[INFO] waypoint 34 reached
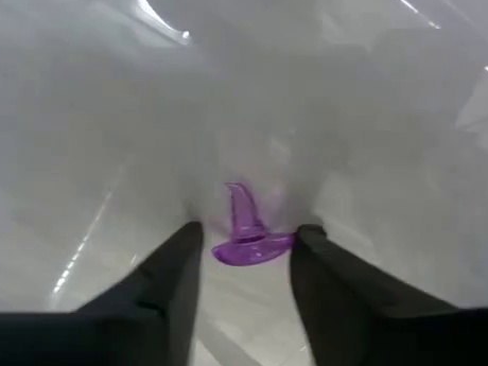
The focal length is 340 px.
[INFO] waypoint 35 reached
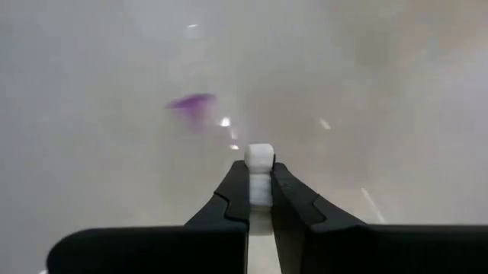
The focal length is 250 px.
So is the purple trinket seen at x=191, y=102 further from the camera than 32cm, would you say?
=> No
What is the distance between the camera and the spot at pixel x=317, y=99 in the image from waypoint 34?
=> Approximately 8.1cm
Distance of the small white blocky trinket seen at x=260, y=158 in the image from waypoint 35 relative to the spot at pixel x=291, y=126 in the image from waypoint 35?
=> Approximately 5.4cm
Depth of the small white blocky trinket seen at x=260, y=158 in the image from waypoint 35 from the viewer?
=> Approximately 9.4cm
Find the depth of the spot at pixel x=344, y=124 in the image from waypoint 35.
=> Approximately 13.9cm
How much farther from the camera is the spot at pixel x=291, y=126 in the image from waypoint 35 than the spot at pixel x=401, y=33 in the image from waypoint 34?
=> 6.8cm
